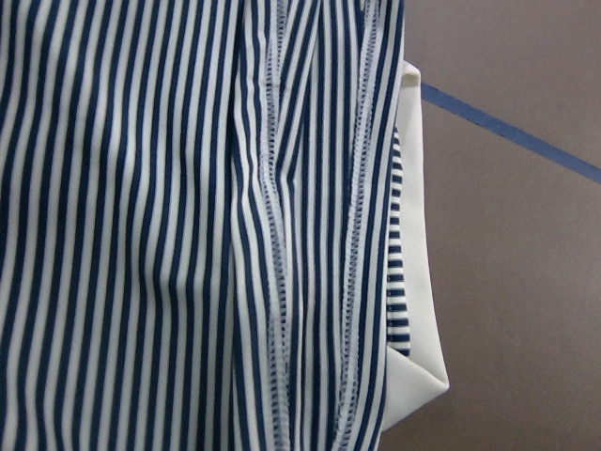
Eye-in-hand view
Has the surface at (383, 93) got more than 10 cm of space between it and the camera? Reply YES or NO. YES
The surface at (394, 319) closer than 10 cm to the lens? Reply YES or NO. NO
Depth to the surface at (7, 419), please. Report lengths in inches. 5.6 in
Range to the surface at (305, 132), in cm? 19.3 cm
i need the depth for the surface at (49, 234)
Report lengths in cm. 15.5 cm
